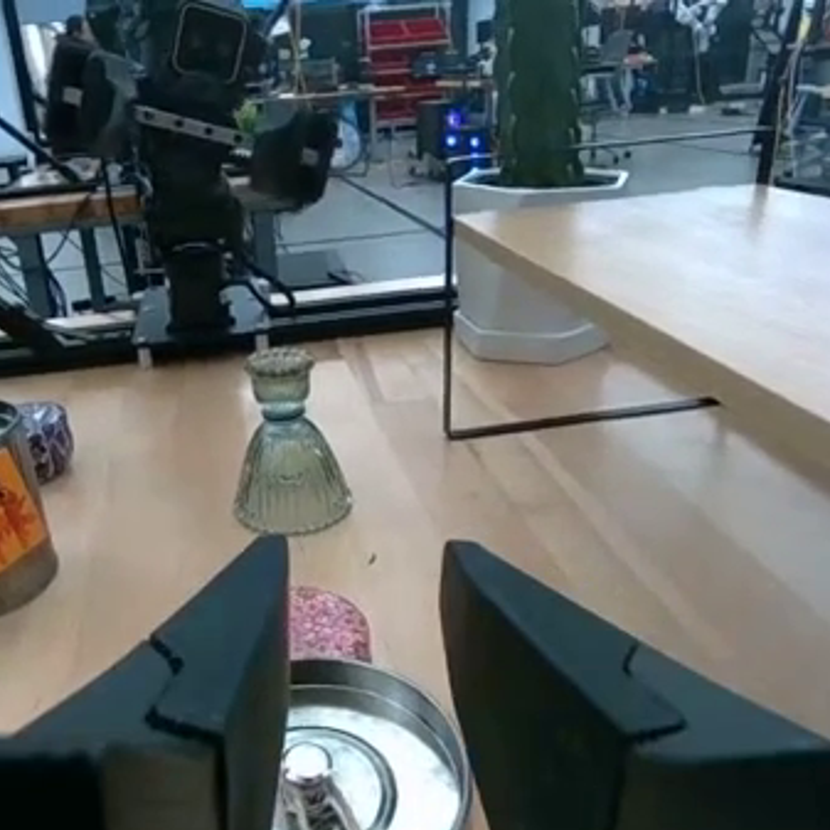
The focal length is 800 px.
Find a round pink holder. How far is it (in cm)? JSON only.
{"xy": [328, 624], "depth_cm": 30.7}
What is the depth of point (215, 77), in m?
0.534
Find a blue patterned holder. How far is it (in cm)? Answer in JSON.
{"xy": [48, 432], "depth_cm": 51.5}
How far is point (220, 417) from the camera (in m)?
0.605
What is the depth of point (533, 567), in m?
0.396
